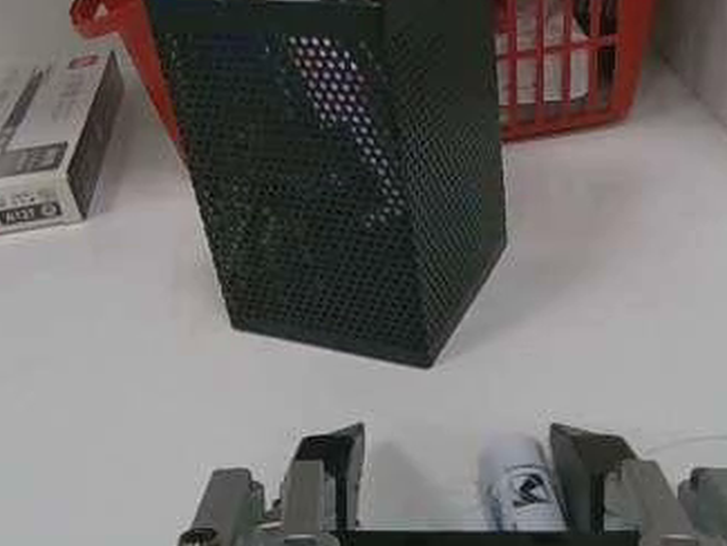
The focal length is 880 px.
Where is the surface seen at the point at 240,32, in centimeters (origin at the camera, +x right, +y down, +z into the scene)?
(-3.0, -6.0, 21.9)

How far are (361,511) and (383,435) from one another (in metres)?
0.026

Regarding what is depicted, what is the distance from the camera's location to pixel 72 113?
0.402 m

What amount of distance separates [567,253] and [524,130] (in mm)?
85

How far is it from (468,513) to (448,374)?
51 millimetres

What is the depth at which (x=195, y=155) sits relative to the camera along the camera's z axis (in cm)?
25.1

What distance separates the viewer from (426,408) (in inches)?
9.67

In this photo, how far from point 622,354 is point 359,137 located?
0.101 metres

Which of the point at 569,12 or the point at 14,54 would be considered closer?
the point at 569,12

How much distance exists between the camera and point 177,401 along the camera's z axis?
26.4 cm

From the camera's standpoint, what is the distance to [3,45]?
505 mm

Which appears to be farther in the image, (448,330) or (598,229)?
(598,229)

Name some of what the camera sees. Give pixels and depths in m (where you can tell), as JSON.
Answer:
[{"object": "small flat box", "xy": [25, 139], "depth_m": 0.384}, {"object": "black metal mesh pen cup", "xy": [332, 148]}]

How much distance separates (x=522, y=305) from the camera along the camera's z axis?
0.278 m

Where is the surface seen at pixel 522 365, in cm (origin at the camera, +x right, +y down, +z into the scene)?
(4.7, 2.7, 25.5)

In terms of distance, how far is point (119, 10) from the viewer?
1.043ft

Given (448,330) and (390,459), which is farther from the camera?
(448,330)

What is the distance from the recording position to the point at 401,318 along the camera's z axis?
252 mm
